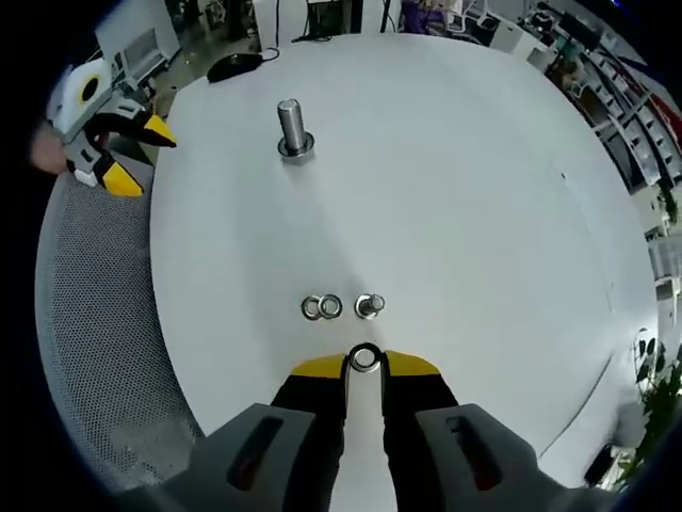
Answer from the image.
What is the true 3D distance from the surface at (197,358) to the surface at (165,216)? It comes to 16.5 centimetres.
How far into the scene is the surface at (241,165), counting from the camera? I'd say 21.0 centimetres.
Which one is more in the foreground, the surface at (197,358) or the surface at (522,236)? The surface at (197,358) is closer.
does the camera sit more than 10 centimetres from the surface at (516,107)
Answer yes or no. Yes
What's the distance from my viewpoint to the surface at (165,216)? Roughly 19.1 centimetres from the viewpoint.
the camera and the surface at (198,126) more than 10 centimetres apart? Answer yes or no. Yes
The surface at (444,308) is how far from the camera? Depth: 18.1 centimetres.
How far does the surface at (241,165) sit from the surface at (444,308)? Around 25.0 centimetres, point to point.
